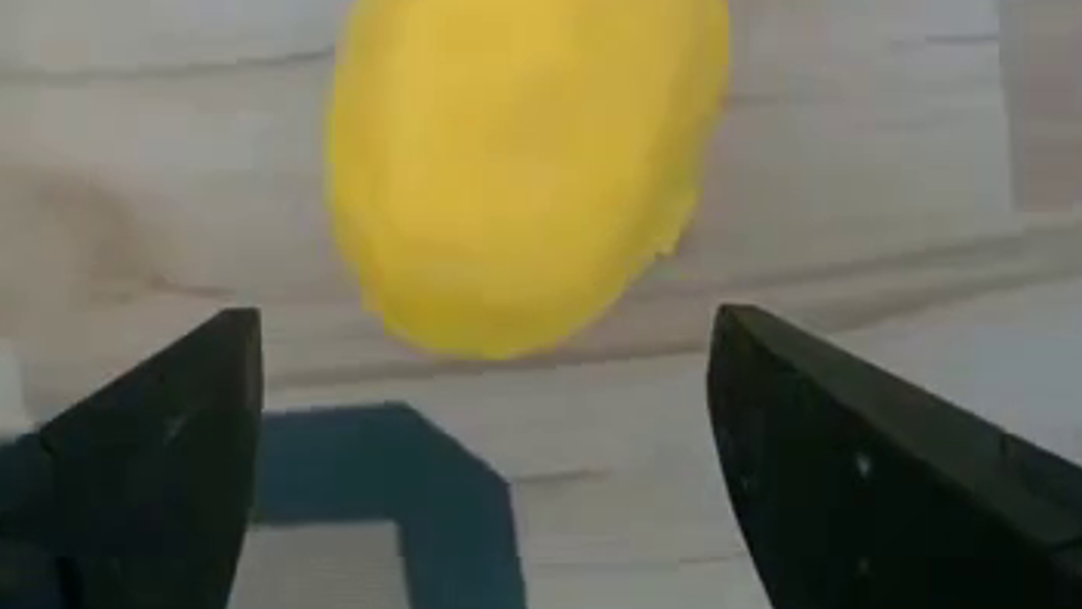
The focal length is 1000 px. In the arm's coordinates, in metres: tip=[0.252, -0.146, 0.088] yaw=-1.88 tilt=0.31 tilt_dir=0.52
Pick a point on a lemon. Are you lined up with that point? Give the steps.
Lemon: pixel (524, 103)
Where the gripper would land: (533, 260)
Error right in the image ≈ -0.002 m
Error up in the image ≈ 0.025 m
Image right, in the arm's axes = (cos(yaw), sin(yaw)) = (cos(-1.88), sin(-1.88)) = (-0.304, -0.953)
Image up, in the arm's axes = (-sin(yaw), cos(yaw)) = (0.953, -0.304)
Move = error right × image right + error up × image up = -0.002 × (-0.304, -0.953) + 0.025 × (0.953, -0.304) = (0.024, -0.006) m
New position = tip + move = (0.252, -0.146) + (0.024, -0.006) = (0.276, -0.152) m
Length of the move = √(0.024² + (-0.006)²) = 0.025 m
Lined up (within 0.02 m)? 0.025 ≥ 0.02, so no
